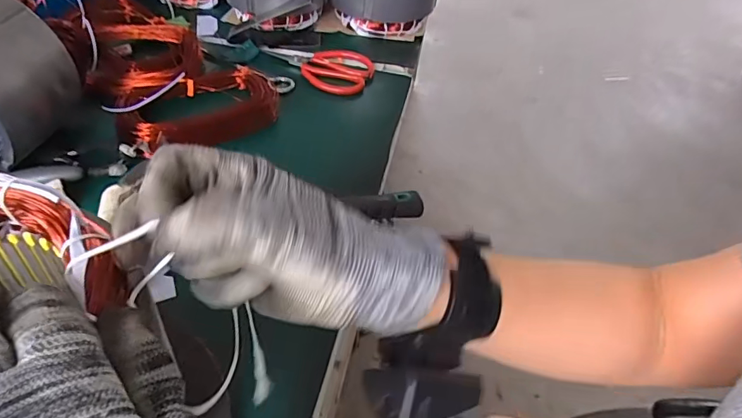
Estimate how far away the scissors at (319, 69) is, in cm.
64.8
